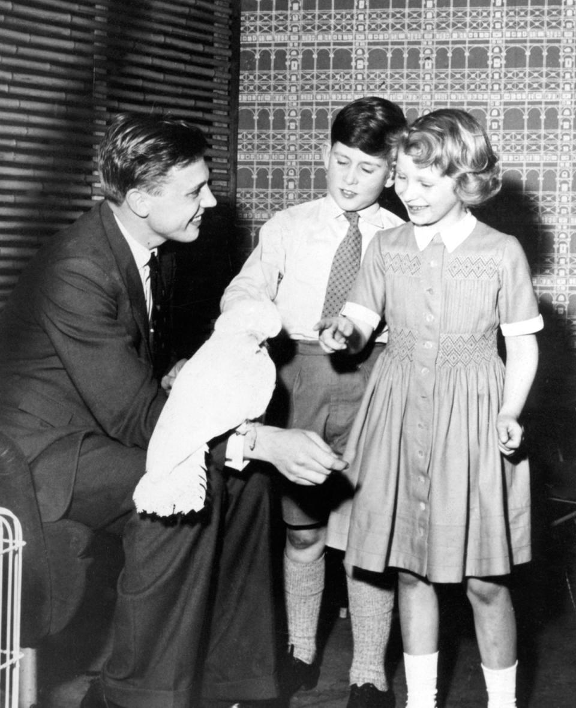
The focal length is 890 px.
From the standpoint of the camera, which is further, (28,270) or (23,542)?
(28,270)

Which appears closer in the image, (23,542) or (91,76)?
(23,542)

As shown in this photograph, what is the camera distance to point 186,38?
368cm

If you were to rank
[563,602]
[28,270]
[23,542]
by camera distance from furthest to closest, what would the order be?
[563,602] → [28,270] → [23,542]

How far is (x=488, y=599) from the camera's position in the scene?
2.16 meters

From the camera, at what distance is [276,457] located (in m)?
1.94

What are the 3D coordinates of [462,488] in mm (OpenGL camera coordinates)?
(412, -318, -2104)

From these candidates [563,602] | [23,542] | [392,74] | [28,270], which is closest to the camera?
[23,542]

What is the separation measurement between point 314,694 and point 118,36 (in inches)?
92.9

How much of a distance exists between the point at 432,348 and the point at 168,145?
873mm

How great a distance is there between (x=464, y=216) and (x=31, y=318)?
3.59 feet

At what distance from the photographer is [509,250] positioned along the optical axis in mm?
2121

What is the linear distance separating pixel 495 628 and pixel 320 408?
0.74m

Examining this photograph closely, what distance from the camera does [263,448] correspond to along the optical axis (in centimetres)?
196

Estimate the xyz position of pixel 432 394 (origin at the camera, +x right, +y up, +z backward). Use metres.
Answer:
(0.35, -0.10, -2.13)

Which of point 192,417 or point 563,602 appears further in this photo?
point 563,602

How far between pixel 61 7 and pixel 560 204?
2.11 meters

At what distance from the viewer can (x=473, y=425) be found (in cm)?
211

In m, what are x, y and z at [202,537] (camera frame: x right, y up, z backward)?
(-0.19, -0.40, -1.96)

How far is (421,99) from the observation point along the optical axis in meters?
3.74

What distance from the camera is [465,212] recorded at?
7.24ft

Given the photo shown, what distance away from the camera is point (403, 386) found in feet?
7.15

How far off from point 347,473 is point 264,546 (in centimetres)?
29
